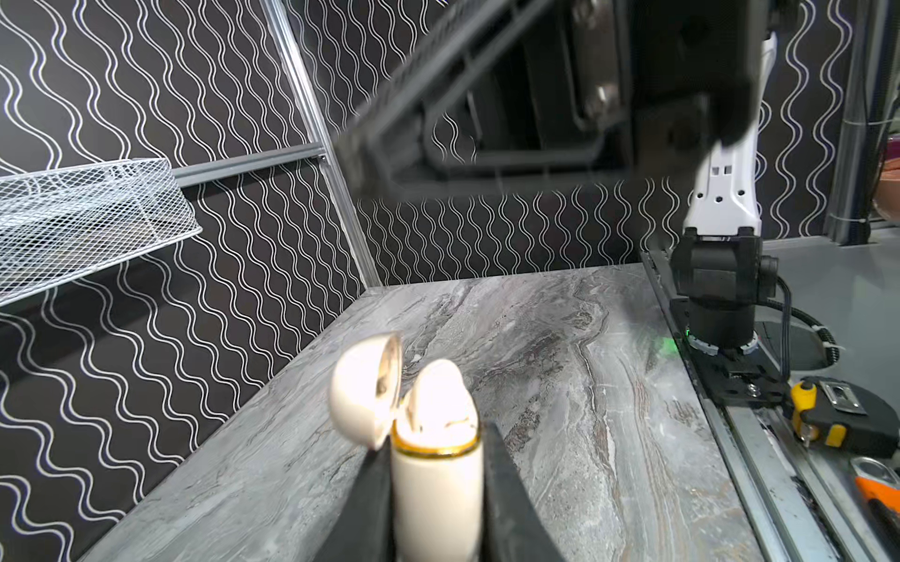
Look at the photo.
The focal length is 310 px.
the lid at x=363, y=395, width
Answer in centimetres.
I'd say 1.8 centimetres.
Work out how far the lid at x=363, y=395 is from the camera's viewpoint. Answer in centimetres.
Its depth is about 7.6 centimetres.
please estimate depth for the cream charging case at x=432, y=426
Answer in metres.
It's 0.071 metres away.
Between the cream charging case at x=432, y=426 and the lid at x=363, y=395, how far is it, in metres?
That's roughly 0.018 metres.
